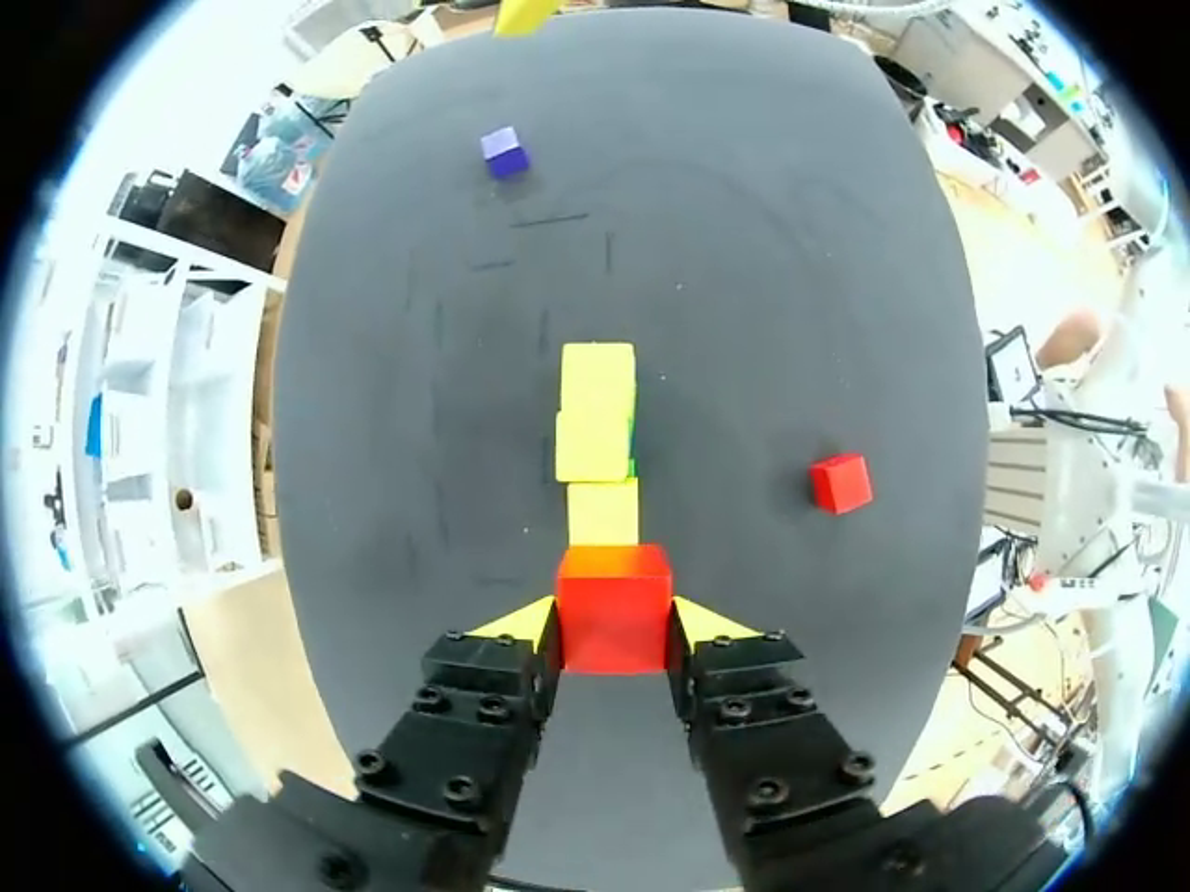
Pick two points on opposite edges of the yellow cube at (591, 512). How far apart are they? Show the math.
Physical span ≈ 3.0 cm
Edges: (567, 514), (636, 511)
Span in pixels = √((636 - 567)² + (514 - 511)²) = 69 px
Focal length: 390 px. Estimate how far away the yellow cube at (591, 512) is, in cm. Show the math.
Distance = focal length · physical span / span in pixels = 390 · 3.0 / 69 = 17.0 cm
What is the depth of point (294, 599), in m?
0.288
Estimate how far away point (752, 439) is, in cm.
24.8
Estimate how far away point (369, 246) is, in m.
0.269
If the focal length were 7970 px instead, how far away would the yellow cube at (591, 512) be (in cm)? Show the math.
Distance = focal length · physical span / span in pixels = 7970 · 3.0 / 69 = 346.5 cm
